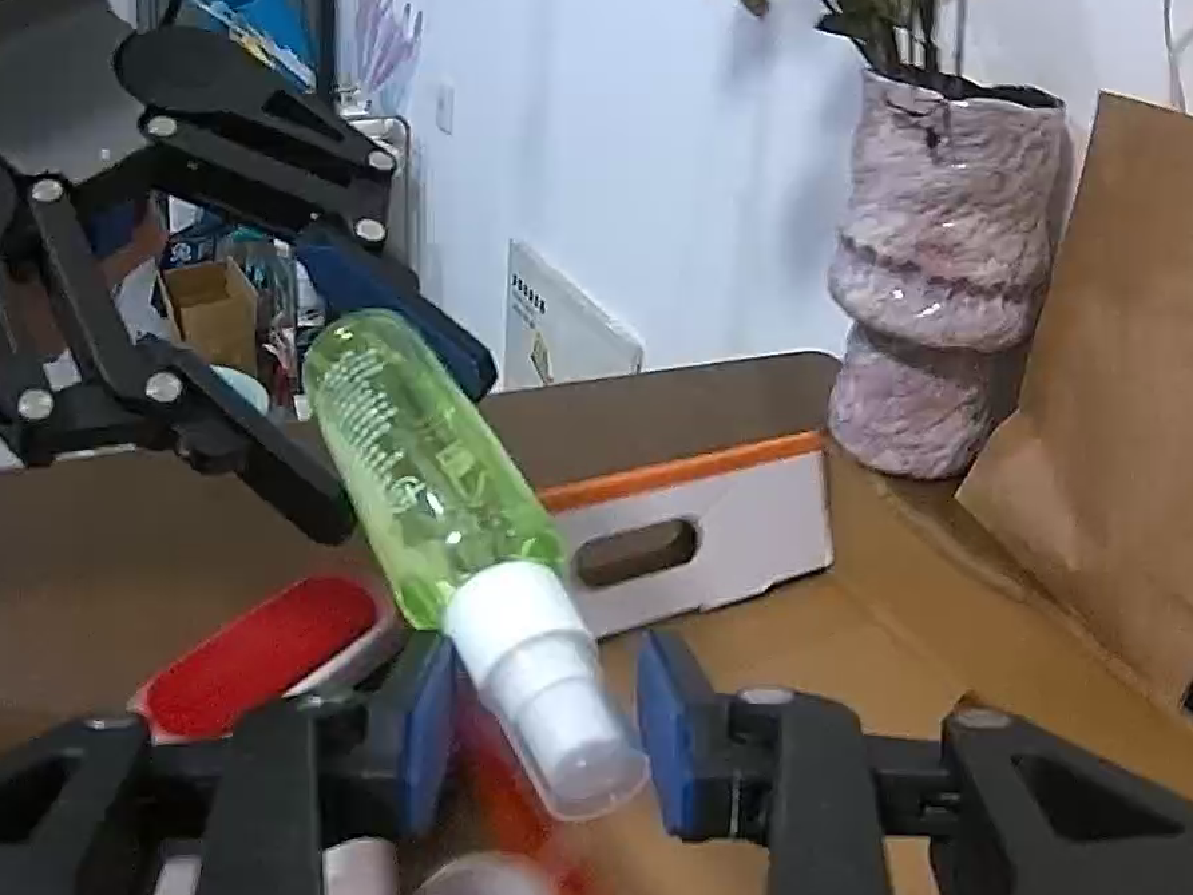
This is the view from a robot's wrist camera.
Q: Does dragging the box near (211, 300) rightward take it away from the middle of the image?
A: no
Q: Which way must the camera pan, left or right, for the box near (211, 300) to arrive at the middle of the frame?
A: left
